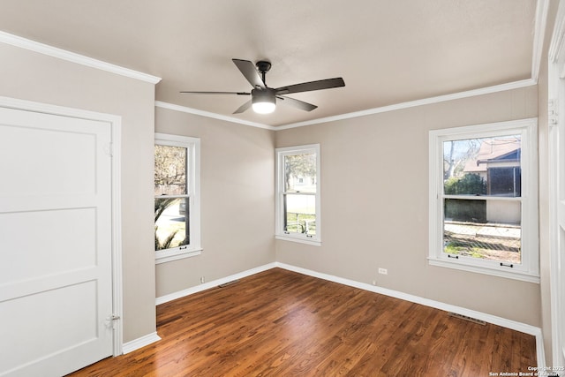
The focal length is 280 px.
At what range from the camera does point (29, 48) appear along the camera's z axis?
2.13 m

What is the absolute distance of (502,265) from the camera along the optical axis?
314 cm

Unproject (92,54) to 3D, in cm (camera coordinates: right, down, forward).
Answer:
(-156, -110, 233)

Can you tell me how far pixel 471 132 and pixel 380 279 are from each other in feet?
7.29

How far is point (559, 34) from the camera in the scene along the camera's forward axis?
3.85ft

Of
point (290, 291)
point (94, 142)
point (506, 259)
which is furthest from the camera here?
point (290, 291)

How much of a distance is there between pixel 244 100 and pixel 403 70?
1.88 m

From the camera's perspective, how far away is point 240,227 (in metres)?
4.76

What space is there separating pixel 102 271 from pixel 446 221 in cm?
381

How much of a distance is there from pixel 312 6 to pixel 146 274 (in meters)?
2.71

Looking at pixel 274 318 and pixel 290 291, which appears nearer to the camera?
pixel 274 318

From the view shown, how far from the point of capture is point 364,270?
13.8 ft

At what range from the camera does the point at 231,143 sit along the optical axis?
15.1ft

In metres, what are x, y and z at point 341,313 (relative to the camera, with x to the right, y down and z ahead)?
(0.71, 1.51, 3.42)

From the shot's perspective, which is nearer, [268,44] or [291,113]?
[268,44]

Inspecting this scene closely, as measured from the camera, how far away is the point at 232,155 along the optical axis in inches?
182

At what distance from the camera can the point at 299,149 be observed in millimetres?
4961

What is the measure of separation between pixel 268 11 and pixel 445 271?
345 cm

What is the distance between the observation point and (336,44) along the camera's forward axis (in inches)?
86.4

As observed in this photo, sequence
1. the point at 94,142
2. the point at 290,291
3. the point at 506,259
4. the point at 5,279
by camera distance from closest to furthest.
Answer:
the point at 5,279
the point at 94,142
the point at 506,259
the point at 290,291

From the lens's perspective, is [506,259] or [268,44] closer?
[268,44]

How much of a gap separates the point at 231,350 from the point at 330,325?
1.11m

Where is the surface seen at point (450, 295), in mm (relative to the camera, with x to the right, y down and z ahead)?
(2044, 1298, 3449)
